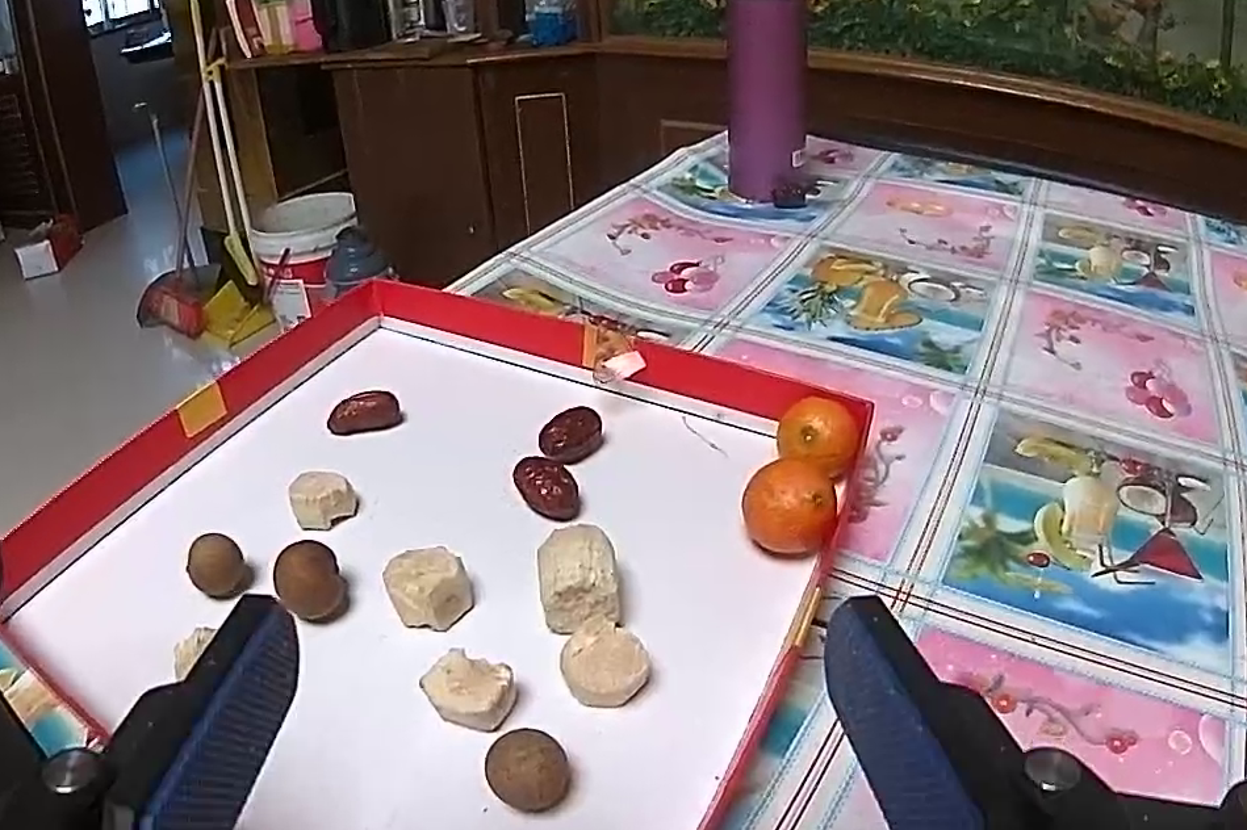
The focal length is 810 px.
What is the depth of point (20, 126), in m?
2.96
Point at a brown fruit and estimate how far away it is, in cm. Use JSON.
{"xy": [310, 591], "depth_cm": 24.5}
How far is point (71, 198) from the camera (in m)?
3.04
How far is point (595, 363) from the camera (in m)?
0.35
